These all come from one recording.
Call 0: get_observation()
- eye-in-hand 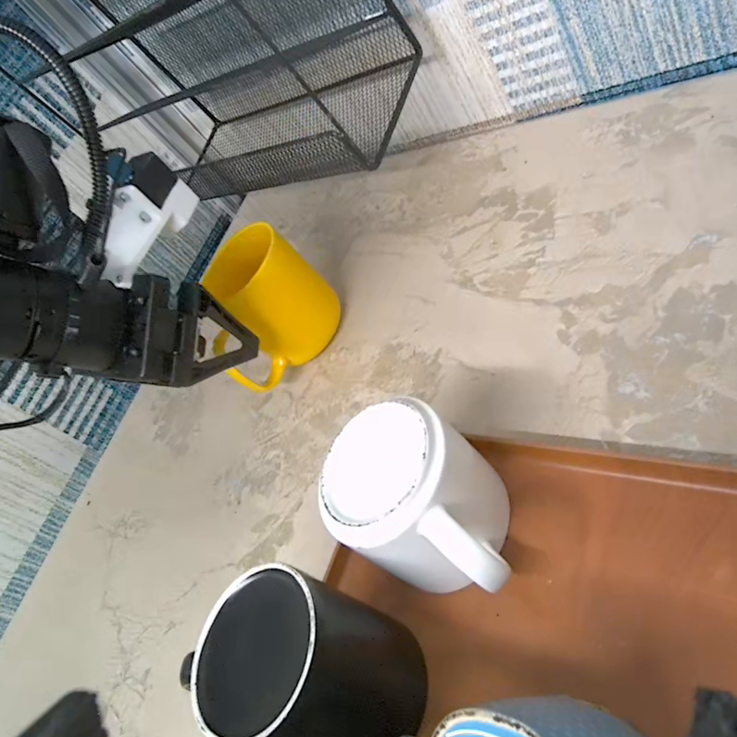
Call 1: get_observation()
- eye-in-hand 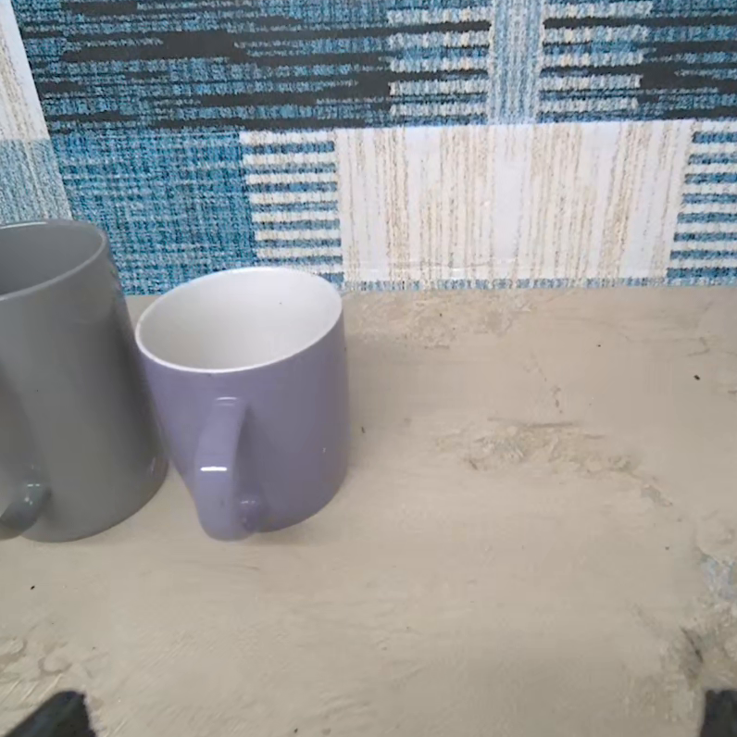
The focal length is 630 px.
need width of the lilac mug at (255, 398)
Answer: 79mm
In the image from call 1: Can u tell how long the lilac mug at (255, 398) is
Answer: 117mm
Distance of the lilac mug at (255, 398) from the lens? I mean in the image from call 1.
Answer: 238mm
